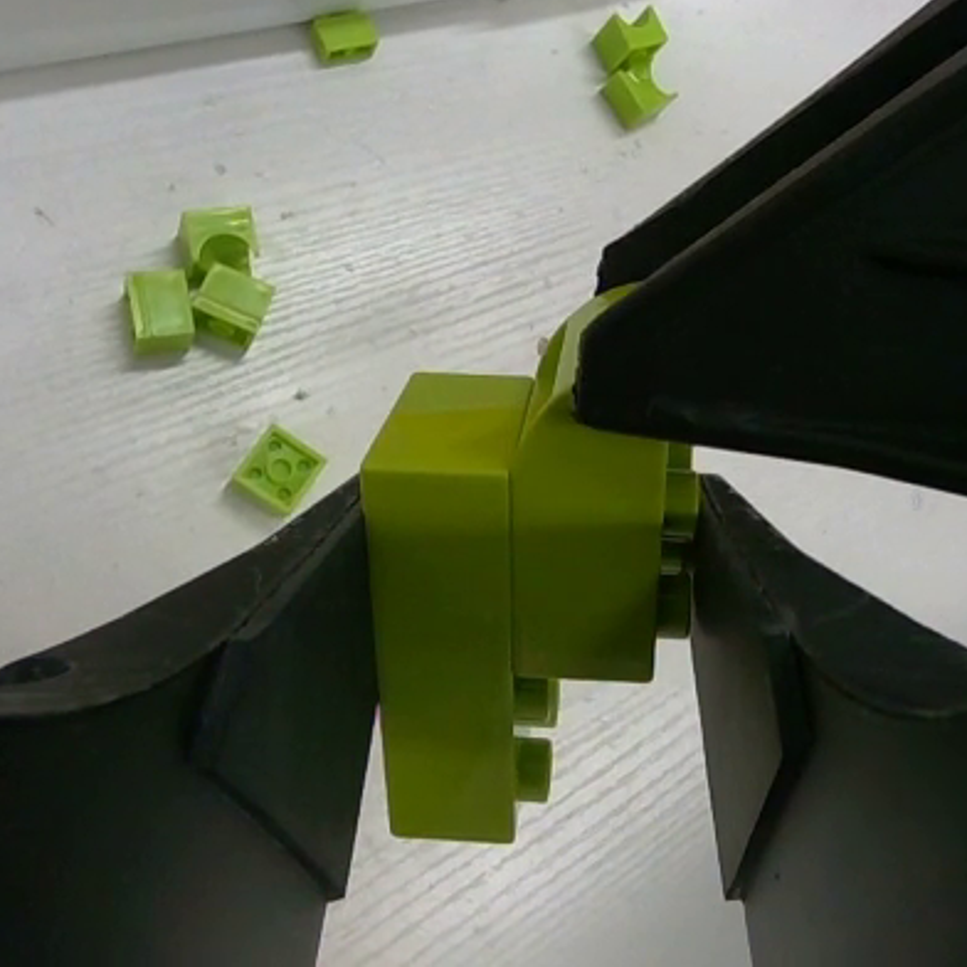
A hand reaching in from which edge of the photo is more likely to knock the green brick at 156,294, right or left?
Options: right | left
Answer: left
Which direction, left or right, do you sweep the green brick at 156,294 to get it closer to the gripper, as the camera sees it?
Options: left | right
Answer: right
